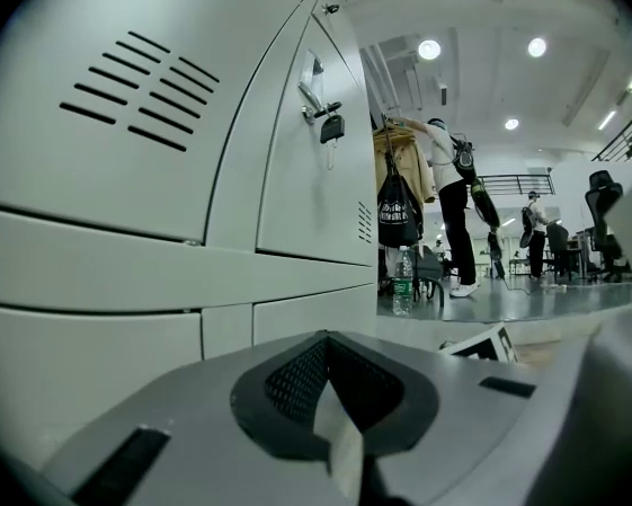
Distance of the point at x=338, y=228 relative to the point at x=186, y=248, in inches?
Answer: 6.0 inches
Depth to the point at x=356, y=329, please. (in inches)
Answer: 9.2 inches
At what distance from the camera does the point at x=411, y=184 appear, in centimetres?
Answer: 120.4 centimetres
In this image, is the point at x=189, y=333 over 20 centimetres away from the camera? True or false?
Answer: false
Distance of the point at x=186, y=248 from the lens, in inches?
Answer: 2.7 inches
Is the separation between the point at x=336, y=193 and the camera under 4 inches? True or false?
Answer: false
